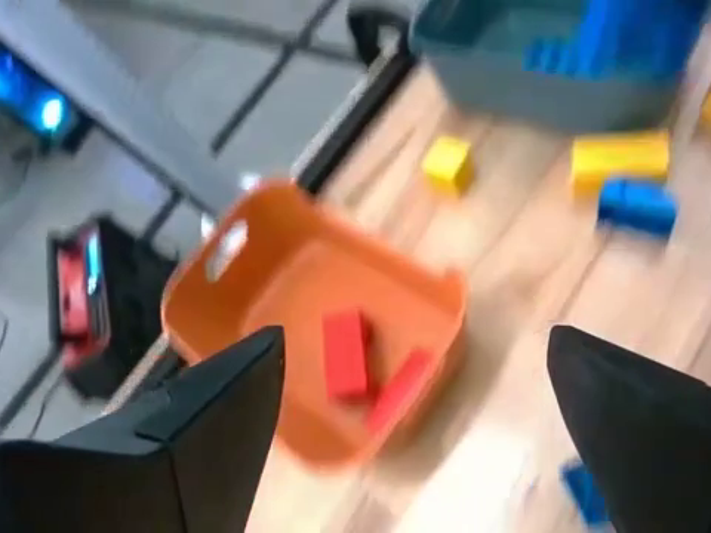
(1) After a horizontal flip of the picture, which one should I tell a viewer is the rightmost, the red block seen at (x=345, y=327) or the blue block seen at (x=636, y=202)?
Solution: The red block.
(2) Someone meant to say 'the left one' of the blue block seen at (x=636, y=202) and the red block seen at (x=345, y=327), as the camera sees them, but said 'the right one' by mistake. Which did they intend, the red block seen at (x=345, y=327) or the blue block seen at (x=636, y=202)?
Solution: The red block.
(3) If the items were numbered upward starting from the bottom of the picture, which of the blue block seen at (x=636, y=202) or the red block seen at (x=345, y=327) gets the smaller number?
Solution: The red block.
